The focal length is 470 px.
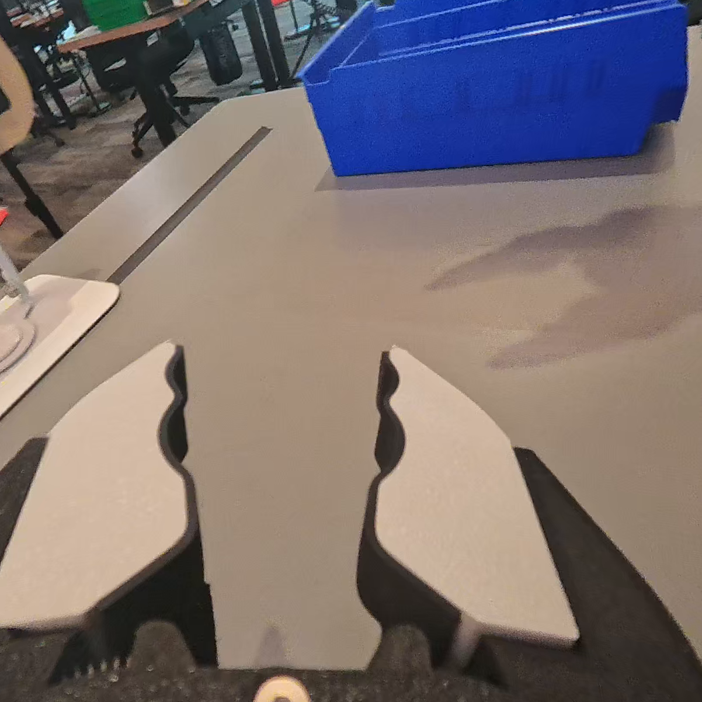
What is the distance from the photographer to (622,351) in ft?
0.94

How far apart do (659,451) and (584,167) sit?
0.900 ft

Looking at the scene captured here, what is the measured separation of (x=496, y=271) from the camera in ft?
1.17

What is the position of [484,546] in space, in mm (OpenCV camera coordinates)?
(20, 30, 73)

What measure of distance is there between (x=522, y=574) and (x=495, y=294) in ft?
0.94

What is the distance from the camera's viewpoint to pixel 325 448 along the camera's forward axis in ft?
0.89

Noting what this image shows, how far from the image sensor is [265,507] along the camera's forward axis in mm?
250

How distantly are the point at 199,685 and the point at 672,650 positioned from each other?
59mm

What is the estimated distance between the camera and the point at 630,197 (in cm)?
38.8

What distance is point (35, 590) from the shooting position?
0.06 meters

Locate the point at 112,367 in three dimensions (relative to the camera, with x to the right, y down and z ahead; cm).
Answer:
(-19.8, 1.5, 36.4)

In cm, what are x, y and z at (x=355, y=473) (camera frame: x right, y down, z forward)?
(0.1, 6.9, 25.8)

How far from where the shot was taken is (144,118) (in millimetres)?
3080

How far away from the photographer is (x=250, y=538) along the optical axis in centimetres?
23.9

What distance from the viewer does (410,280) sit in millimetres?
368
